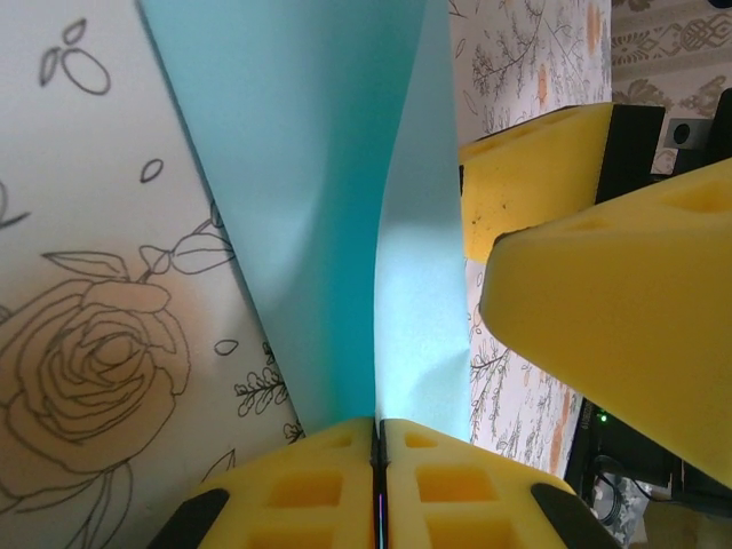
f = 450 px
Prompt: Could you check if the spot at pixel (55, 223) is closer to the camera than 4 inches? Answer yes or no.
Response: yes

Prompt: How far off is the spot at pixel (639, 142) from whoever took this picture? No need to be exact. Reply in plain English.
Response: Close to 5 inches.

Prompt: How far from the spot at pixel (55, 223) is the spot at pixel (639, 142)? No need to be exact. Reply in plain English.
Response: Best guess: 5 inches.

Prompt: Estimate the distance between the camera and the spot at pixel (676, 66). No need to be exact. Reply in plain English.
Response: 20 inches.

